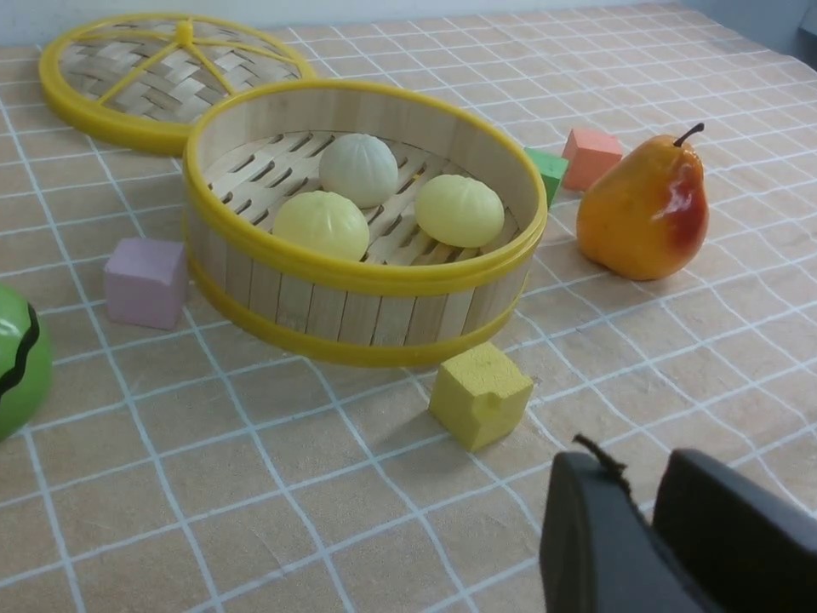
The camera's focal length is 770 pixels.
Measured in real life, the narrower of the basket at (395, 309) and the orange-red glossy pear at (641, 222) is the orange-red glossy pear.
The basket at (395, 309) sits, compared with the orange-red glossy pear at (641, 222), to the left in the photo.
